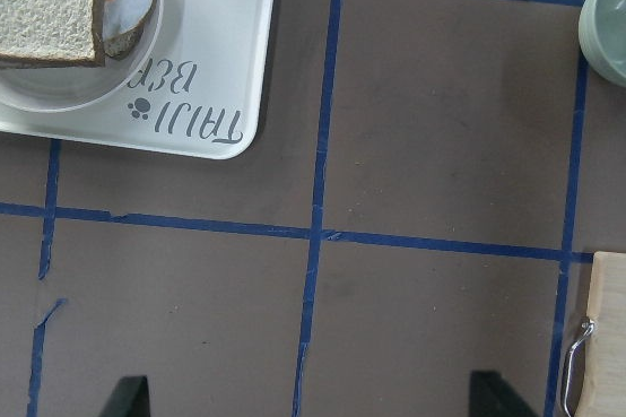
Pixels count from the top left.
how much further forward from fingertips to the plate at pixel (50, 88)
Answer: 0.336 m
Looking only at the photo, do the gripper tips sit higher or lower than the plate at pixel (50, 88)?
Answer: lower
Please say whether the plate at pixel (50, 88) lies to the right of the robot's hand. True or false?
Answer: false
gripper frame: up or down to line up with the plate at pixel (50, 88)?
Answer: up
